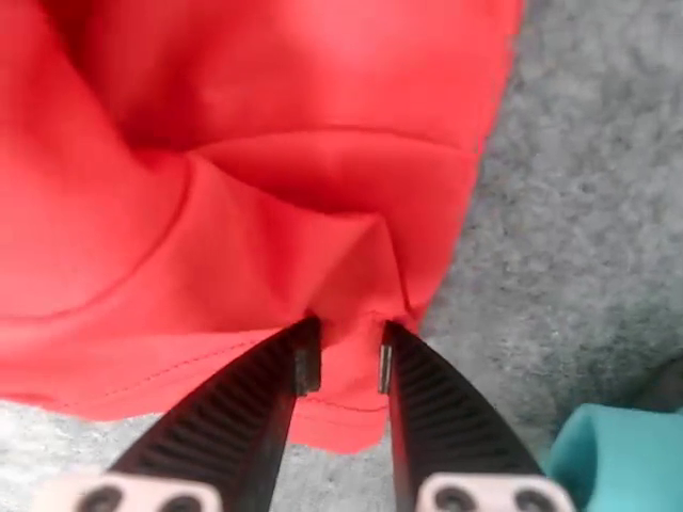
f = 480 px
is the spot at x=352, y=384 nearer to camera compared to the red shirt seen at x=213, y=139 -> no
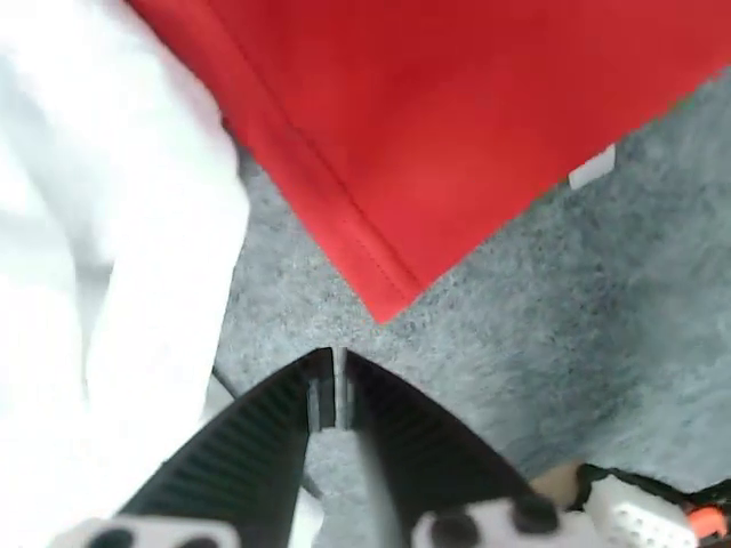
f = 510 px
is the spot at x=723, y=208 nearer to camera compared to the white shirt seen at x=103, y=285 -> no
